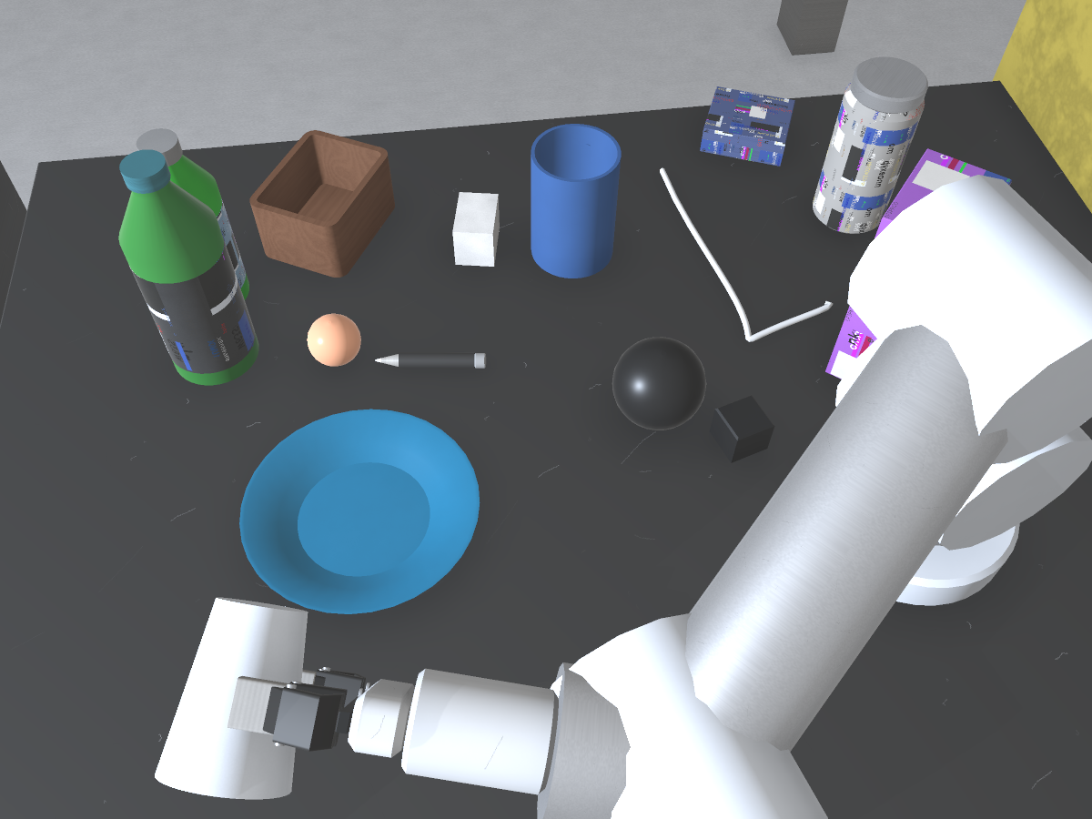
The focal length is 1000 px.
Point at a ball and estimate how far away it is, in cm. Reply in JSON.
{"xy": [334, 339], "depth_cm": 79.3}
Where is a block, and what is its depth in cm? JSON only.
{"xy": [476, 229], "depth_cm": 86.7}
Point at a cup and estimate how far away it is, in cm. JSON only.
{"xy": [209, 697], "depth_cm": 50.0}
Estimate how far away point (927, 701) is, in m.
0.661
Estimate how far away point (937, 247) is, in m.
0.525
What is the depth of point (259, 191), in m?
0.863
